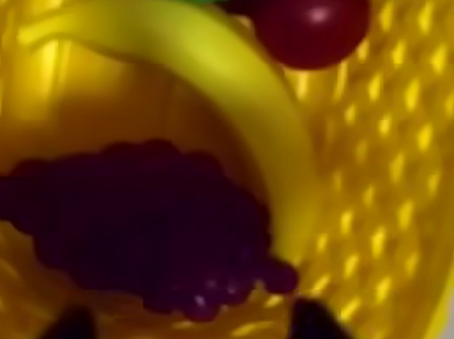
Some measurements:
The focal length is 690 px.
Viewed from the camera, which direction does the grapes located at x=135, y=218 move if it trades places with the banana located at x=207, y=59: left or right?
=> right
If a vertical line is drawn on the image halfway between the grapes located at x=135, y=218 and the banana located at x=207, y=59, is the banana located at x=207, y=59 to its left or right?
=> right
